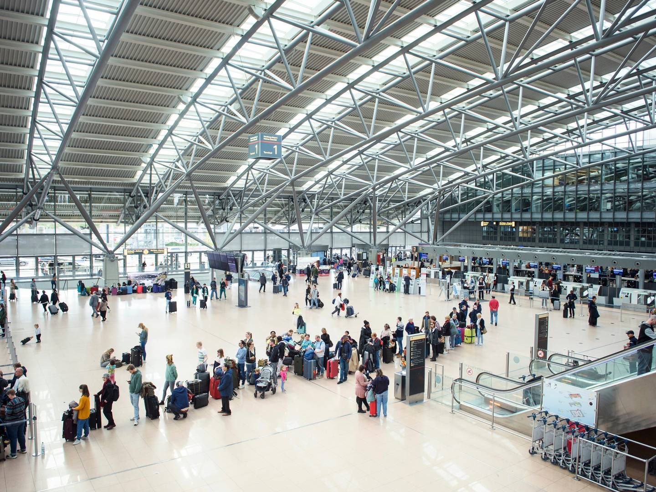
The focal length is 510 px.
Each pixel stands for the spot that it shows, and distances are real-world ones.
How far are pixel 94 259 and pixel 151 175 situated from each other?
1141 cm

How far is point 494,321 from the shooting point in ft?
70.8

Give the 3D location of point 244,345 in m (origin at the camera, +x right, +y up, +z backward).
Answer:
(-2.14, -2.55, -13.26)

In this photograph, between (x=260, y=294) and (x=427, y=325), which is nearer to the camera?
(x=427, y=325)

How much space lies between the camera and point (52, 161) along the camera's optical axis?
22.7m

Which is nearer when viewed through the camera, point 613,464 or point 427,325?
point 613,464

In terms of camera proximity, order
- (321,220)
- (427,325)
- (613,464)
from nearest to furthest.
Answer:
(613,464) < (427,325) < (321,220)

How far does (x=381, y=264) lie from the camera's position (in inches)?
1800

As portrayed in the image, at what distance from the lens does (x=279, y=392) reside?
12.6 m

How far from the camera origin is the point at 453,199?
49906 mm

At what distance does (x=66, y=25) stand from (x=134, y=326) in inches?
436

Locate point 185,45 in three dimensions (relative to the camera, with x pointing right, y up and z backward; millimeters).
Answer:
(-4548, 6376, -16375)

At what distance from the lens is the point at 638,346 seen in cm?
1094

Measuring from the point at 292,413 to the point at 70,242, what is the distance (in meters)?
31.0

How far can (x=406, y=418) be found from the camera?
10.8 m

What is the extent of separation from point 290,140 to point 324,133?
208cm

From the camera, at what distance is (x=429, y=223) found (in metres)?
49.5

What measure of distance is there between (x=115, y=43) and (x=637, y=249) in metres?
36.0

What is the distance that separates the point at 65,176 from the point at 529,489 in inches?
1181

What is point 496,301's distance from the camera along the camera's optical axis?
70.8 feet

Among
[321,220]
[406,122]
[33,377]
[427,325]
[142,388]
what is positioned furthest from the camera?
[321,220]

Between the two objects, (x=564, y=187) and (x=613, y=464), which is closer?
(x=613, y=464)

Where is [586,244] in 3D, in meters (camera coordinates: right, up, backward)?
(19.64, 0.09, -39.12)
